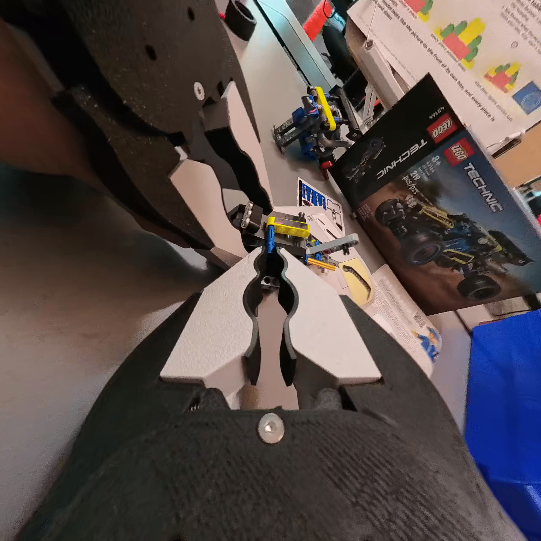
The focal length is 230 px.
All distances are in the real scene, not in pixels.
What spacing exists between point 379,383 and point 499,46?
0.45 metres

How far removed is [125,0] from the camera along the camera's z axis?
6.3cm

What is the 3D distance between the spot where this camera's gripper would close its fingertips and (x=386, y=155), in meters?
0.22

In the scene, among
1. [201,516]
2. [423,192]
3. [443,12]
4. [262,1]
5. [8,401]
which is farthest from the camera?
[262,1]

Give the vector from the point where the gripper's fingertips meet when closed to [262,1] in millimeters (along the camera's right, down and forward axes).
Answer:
(-16, -516, 295)

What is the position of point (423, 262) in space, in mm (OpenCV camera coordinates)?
(201, -11, 298)

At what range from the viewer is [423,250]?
0.29m

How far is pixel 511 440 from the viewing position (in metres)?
0.23

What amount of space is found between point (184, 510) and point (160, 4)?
13.2 centimetres

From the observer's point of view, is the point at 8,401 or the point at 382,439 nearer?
the point at 382,439

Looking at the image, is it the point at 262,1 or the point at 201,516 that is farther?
the point at 262,1

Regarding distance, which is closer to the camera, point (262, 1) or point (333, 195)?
point (333, 195)

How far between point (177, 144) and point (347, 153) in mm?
275

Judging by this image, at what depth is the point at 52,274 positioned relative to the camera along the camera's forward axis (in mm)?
117

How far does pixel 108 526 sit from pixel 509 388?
1.378 feet

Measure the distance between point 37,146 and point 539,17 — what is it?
506mm

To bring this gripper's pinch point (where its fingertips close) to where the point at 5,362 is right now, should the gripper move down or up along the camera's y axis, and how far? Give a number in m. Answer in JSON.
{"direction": "down", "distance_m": 0.054}

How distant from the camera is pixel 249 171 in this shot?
0.15m

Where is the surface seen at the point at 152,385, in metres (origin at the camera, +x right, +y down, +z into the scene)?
(-0.032, 0.031, 0.062)

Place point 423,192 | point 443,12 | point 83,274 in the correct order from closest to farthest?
1. point 83,274
2. point 423,192
3. point 443,12

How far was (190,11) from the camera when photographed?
0.08 metres

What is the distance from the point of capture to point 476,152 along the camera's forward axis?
8.90 inches

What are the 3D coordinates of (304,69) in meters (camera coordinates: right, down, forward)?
(0.067, -0.393, 0.443)

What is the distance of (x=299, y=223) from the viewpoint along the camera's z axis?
6.45 inches

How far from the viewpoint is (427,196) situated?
10.43 inches

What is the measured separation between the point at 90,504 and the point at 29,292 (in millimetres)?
114

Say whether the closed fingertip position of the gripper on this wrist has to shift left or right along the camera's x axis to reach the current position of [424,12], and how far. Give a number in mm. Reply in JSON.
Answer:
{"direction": "right", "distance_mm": 203}
